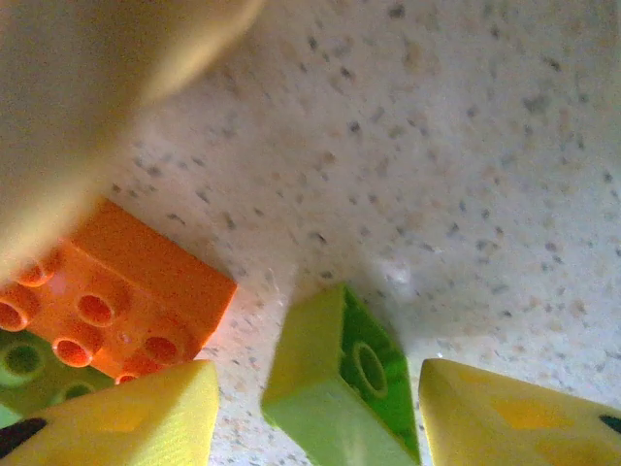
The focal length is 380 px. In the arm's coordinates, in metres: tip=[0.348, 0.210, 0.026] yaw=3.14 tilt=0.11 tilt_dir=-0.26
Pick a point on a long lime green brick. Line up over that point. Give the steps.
Long lime green brick: pixel (337, 393)
Going straight down, the gripper lands at: (317, 378)
Offset right in the picture ≈ 0.006 m
Offset up in the picture ≈ 0.014 m (measured parallel to the ground, though from here the point appears below the landing spot)
Picture right, in the arm's axes = (cos(yaw), sin(yaw)) = (cos(3.14), sin(3.14)) = (-1.000, 0.002)
Picture up, in the arm's axes = (-sin(yaw), cos(yaw)) = (-0.002, -1.000)
Move = offset right × picture right + offset up × picture up = 0.006 × (-1.000, 0.002) + 0.014 × (-0.002, -1.000) = (-0.006, -0.014) m
Target = tip + move = (0.348, 0.210) + (-0.006, -0.014) = (0.342, 0.196) m
Length of the move = √((-0.006)² + (-0.014)²) = 0.015 m
Lined up to begin with (within 0.02 m)? 0.015 < 0.02, so yes
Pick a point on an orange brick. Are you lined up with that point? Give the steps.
Orange brick: pixel (121, 301)
Going straight down, the gripper lands at: (317, 378)
Offset right in the picture ≈ -0.042 m
Offset up in the picture ≈ 0.024 m
Picture right, in the arm's axes = (cos(yaw), sin(yaw)) = (cos(3.14), sin(3.14)) = (-1.000, 0.002)
Picture up, in the arm's axes = (-sin(yaw), cos(yaw)) = (-0.002, -1.000)
Move = offset right × picture right + offset up × picture up = -0.042 × (-1.000, 0.002) + 0.024 × (-0.002, -1.000) = (0.042, -0.024) m
Target = tip + move = (0.348, 0.210) + (0.042, -0.024) = (0.390, 0.186) m
Length of the move = √(0.042² + (-0.024)²) = 0.048 m
Lined up (within 0.02 m)? 0.048 ≥ 0.02, so no
